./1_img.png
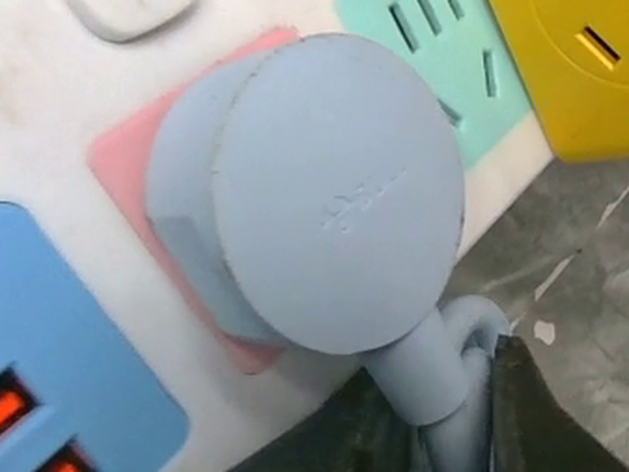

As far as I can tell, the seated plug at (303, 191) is 8.7 cm from the camera.
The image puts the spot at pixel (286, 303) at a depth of 8.6 cm.
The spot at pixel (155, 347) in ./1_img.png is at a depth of 9.7 cm.
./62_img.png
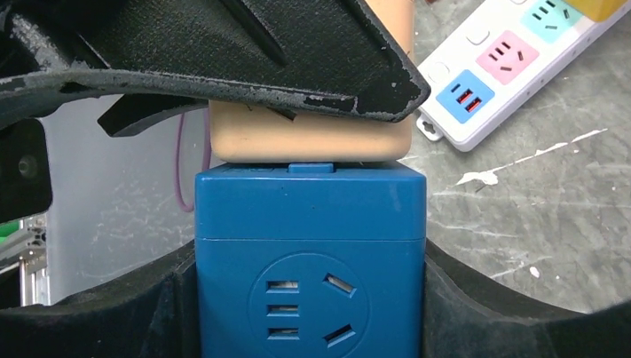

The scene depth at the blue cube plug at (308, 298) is 9.7 cm.
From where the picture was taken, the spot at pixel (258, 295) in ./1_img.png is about 8.4 cm away.
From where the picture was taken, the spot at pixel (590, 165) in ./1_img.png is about 22.7 cm away.
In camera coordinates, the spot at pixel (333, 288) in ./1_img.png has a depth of 8.9 cm.
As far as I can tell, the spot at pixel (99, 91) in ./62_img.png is 9.5 cm from the camera.
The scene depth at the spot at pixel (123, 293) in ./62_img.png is 7.9 cm.
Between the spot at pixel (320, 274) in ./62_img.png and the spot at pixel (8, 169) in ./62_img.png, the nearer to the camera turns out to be the spot at pixel (320, 274) in ./62_img.png.
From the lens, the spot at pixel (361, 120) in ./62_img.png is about 10.2 cm away.
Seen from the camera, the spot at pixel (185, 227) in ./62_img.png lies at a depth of 47.0 cm.
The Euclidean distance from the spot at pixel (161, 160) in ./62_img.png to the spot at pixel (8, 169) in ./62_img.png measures 36.5 cm.
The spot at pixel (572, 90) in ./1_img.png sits 12.7 cm from the camera.
